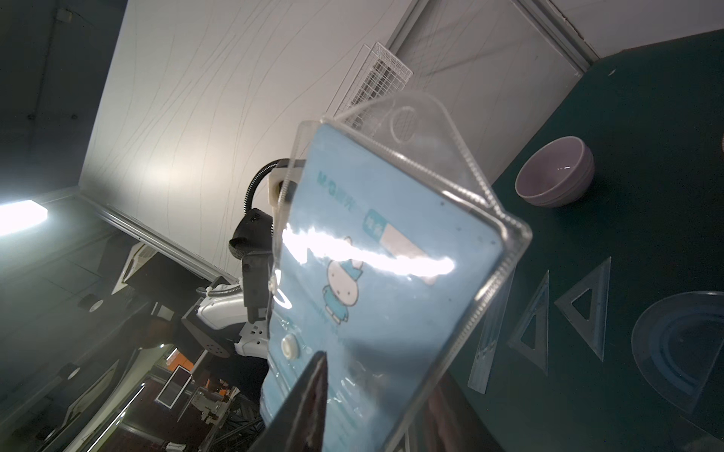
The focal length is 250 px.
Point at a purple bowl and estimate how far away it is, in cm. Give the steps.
Position in the image: (549, 174)
Edge pixels: (537, 151), (576, 199)
Span in the image = √((576 - 537)² + (199 - 151)²) = 62 px
True span ≈ 10.1 cm
Distance = focal length × true span / span in the image = 250 × 10.1 / 62 = 40.7 cm
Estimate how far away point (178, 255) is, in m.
0.765
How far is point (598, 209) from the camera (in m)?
0.368
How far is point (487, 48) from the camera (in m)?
0.585
